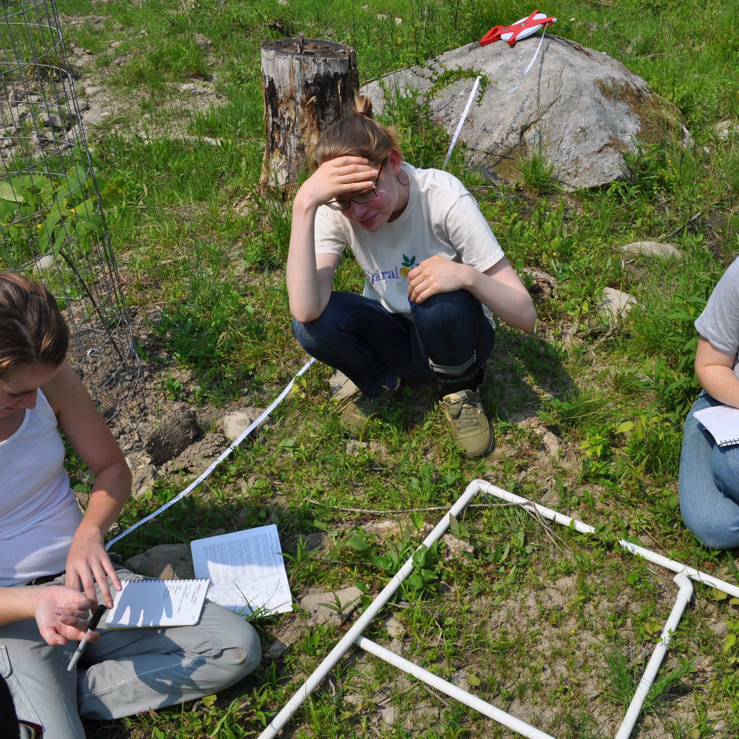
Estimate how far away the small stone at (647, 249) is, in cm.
403.9
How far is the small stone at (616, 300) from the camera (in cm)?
372.1
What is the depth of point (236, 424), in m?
3.283
